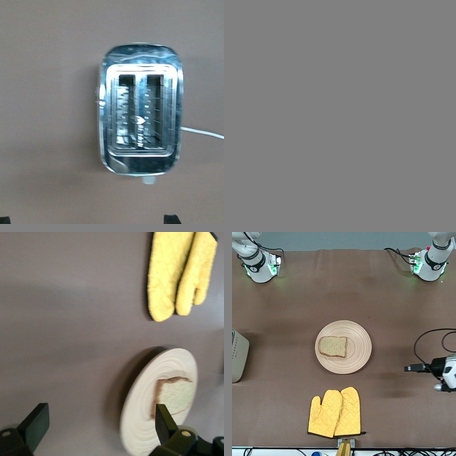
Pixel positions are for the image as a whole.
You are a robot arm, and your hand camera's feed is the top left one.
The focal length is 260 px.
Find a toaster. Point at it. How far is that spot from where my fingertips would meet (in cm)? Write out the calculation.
Where the fingertips would meet: pixel (87, 220), depth ≈ 16.4 cm
Toaster: pixel (142, 117), depth ≈ 48.3 cm
Forward = object depth - fingertip depth = 48.3 - 16.4 = 31.9 cm
Right of the fingertips ≈ 8.2 cm
Down from the fingertips ≈ -7.6 cm
Total distance = √(forward² + right² + down²) = √(31.9² + 8.2² + (-7.6)²) = 33.8 cm
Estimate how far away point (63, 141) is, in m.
0.676
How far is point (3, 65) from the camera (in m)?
0.657
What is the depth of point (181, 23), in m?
0.639
